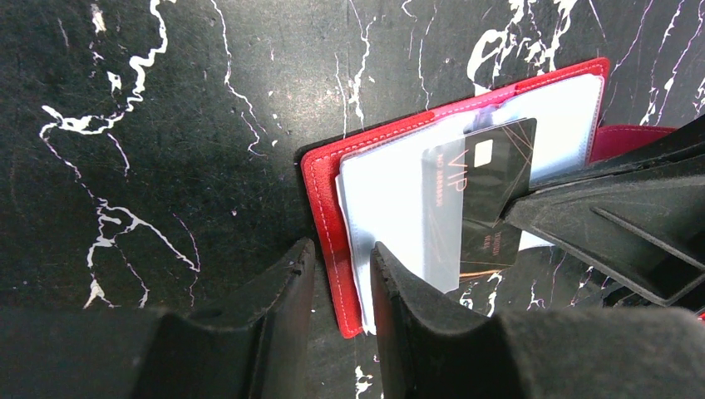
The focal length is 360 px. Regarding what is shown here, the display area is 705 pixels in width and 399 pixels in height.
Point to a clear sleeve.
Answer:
(391, 199)

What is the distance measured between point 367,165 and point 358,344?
0.358ft

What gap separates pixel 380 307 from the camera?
10.3 cm

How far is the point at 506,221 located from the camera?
0.571 ft

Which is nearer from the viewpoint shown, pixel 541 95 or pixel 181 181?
pixel 181 181

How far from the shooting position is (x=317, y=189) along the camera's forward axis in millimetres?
138

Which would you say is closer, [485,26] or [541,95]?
[485,26]

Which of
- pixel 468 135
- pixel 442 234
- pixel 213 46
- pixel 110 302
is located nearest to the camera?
pixel 213 46

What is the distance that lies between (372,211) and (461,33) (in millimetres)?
76

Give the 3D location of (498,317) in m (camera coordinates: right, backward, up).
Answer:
(0.014, -0.033, -0.011)

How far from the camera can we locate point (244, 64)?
0.109 metres

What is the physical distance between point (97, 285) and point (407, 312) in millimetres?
108

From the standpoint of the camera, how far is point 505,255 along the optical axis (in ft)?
0.625

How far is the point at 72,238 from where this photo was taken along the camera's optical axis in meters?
0.111

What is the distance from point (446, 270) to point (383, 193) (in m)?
0.062

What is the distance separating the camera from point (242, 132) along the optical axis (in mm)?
118

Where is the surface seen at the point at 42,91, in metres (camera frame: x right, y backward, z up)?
(-0.078, -0.092, 0.029)

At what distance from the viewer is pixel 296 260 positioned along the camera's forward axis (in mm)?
113
